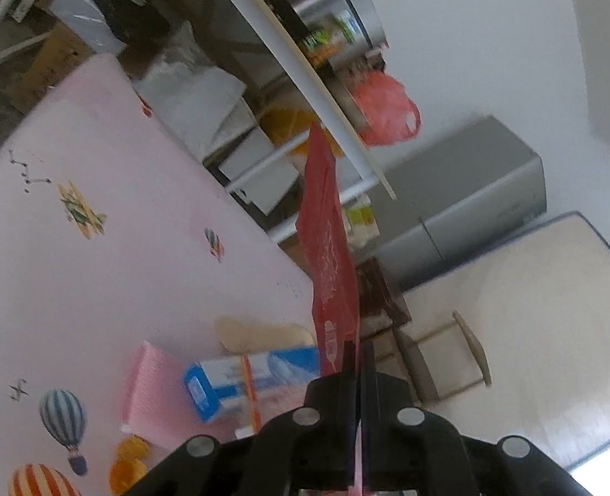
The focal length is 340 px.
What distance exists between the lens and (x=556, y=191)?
2284mm

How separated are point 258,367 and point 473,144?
2.215m

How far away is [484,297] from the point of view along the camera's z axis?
182.3 cm

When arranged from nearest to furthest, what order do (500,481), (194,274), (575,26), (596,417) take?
1. (500,481)
2. (194,274)
3. (596,417)
4. (575,26)

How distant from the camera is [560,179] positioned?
7.527ft

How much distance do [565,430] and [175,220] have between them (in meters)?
1.885

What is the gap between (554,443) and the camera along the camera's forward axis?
44.49 inches

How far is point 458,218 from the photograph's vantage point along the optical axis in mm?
1894

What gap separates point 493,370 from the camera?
5.056ft

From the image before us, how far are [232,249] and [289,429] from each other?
46.4 centimetres

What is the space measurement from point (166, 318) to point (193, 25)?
4.739 feet

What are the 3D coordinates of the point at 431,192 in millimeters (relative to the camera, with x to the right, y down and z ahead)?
(780, -355, 1995)

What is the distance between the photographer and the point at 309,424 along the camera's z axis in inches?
2.88

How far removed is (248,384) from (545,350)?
183.8cm

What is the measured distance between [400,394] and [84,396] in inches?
9.26

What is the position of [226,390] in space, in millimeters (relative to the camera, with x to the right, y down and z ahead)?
(-66, 110, 246)

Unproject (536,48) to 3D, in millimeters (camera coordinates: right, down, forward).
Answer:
(1562, -1489, 1674)

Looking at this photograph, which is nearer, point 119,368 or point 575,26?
point 119,368

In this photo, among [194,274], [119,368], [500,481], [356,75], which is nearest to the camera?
[500,481]

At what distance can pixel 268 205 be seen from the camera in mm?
1785

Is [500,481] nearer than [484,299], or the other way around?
[500,481]

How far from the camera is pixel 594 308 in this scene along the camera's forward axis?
138.7 cm

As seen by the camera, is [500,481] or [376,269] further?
[376,269]
